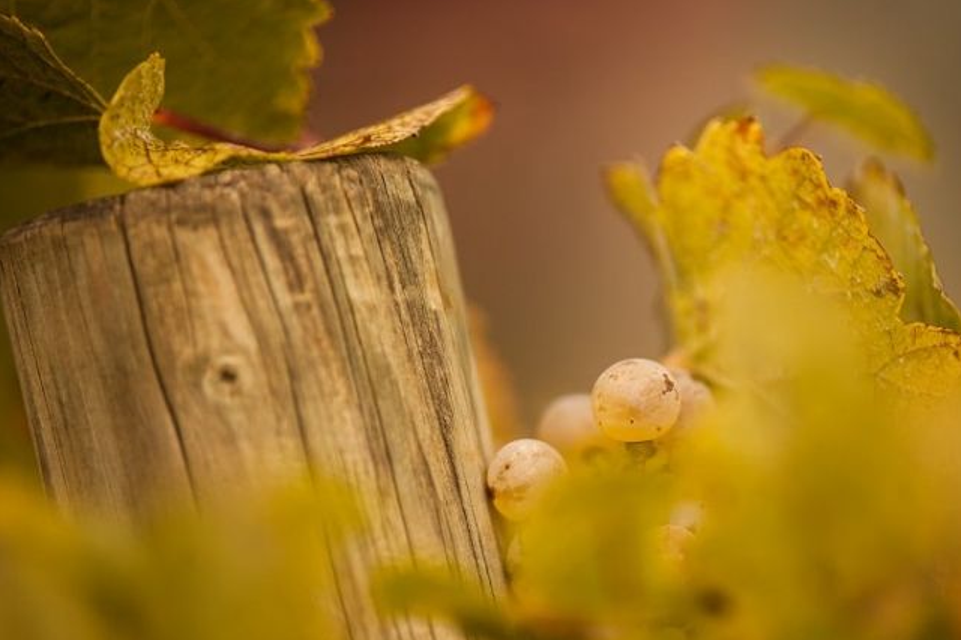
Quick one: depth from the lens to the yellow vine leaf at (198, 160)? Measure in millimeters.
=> Around 192 millimeters.
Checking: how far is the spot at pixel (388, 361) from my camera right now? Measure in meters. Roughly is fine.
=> Around 0.20 meters.
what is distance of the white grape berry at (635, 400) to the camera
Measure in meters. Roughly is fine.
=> Around 0.22 meters.
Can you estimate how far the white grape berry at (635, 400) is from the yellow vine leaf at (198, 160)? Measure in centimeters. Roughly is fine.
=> Around 8 centimeters.
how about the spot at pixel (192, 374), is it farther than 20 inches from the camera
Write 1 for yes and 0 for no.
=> 0
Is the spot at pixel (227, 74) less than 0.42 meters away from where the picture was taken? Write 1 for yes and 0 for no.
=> 1
